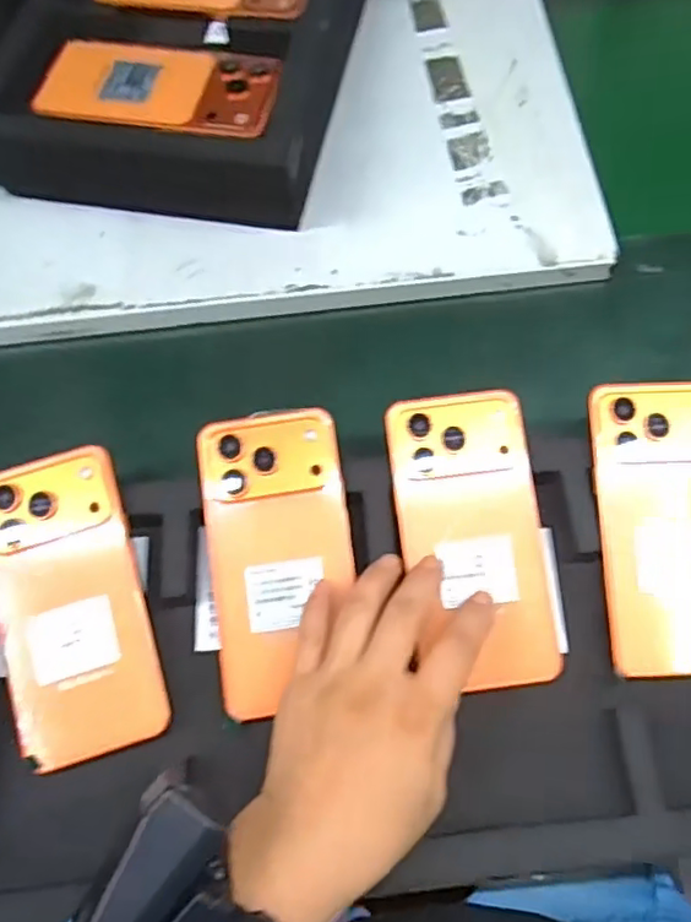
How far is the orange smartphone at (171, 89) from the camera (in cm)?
49.1
